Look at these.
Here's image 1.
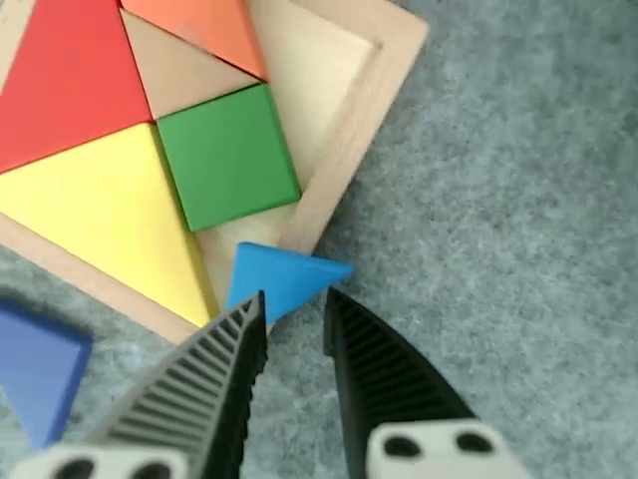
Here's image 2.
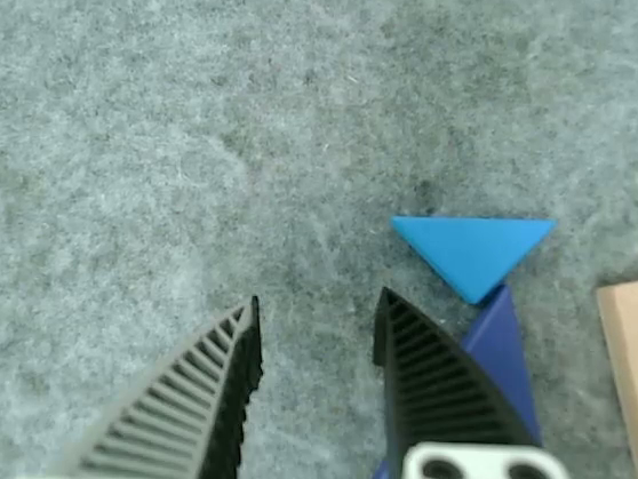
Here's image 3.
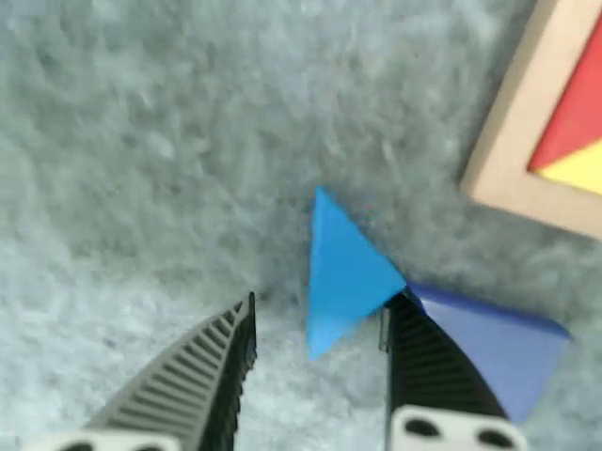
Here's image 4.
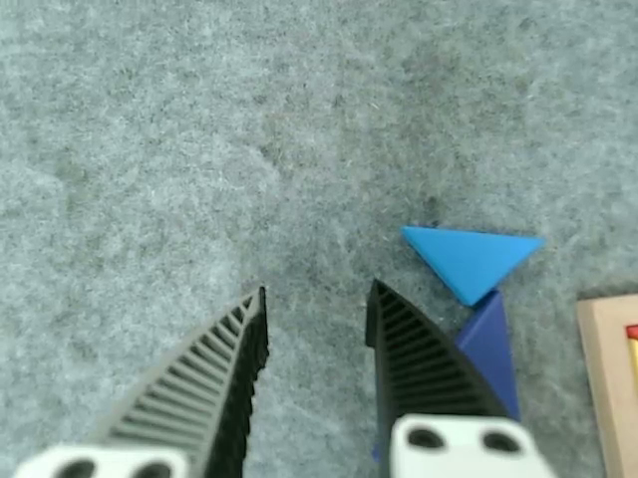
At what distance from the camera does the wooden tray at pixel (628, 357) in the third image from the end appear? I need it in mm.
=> 145
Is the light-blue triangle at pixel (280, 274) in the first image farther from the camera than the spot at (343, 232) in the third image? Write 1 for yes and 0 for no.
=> 1
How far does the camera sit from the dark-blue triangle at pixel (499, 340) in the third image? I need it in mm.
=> 118
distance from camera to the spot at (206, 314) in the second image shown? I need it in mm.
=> 152
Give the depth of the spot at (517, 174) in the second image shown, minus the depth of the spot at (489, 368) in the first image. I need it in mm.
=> 22
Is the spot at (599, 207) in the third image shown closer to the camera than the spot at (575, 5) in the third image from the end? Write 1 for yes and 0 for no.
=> 1
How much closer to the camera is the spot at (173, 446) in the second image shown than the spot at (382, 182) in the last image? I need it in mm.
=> 80
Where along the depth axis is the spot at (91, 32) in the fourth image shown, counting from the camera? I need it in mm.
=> 170
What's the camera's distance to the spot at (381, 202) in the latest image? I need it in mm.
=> 161
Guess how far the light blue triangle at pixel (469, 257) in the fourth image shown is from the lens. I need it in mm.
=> 150
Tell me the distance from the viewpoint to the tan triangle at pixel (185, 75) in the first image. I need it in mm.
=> 133
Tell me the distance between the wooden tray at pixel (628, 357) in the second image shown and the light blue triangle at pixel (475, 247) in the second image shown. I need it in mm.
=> 52
